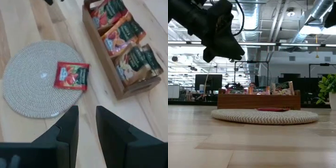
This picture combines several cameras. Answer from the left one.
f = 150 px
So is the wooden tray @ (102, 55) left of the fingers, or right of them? right
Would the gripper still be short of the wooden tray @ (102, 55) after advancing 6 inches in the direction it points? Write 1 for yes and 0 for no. 1
